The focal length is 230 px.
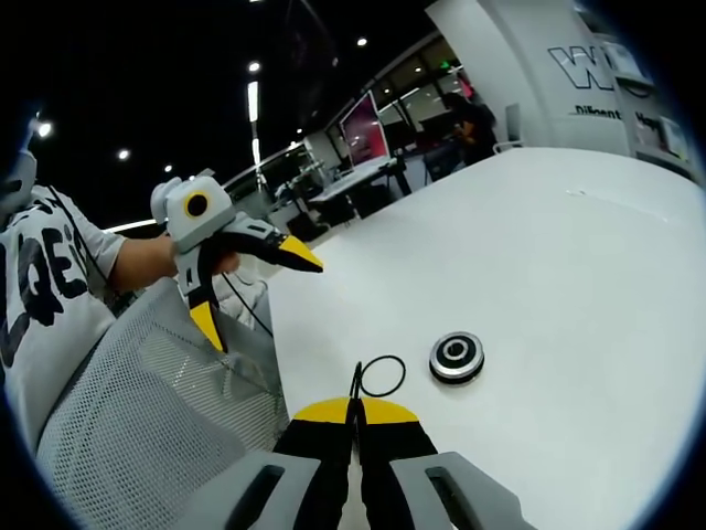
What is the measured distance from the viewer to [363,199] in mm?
2659

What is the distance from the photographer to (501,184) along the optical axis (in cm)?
44.8

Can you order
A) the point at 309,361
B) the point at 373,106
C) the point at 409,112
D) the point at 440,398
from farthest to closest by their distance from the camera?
the point at 409,112
the point at 373,106
the point at 309,361
the point at 440,398

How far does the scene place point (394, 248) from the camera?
39.2 centimetres

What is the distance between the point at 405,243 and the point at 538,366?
299 mm

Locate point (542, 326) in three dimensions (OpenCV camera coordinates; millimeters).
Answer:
(159, 40, 150)

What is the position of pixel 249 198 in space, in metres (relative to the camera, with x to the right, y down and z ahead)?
(-2.220, -1.706, 4.326)

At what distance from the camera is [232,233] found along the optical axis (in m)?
0.225

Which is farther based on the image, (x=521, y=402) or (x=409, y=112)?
(x=409, y=112)

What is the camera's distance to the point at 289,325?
1.095ft

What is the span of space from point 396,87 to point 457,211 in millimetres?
3982

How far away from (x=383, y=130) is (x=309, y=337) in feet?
1.975

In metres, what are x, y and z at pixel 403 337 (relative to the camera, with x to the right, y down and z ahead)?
(0.046, 0.056, 0.220)

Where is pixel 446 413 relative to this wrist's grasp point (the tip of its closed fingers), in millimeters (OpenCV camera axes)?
(60, 34, 12)

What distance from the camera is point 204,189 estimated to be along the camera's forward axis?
0.629 feet

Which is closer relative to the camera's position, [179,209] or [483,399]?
[483,399]

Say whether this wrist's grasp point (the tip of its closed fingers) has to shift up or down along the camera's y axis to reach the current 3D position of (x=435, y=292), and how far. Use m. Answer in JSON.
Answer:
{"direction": "up", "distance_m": 0.048}

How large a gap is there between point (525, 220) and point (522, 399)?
0.945 ft

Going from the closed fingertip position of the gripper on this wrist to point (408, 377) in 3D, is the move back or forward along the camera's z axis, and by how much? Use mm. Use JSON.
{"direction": "forward", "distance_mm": 54}

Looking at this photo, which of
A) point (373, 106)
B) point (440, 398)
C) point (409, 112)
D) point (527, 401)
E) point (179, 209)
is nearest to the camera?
point (527, 401)

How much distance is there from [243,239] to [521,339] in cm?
28.2

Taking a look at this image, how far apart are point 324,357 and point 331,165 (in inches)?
204.48

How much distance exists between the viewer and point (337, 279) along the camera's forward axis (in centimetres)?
38.7

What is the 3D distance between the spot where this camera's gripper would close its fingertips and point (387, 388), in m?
0.065

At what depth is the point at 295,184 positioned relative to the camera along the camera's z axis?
3414 millimetres

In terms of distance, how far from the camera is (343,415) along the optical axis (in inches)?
3.20

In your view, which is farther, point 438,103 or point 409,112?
point 409,112
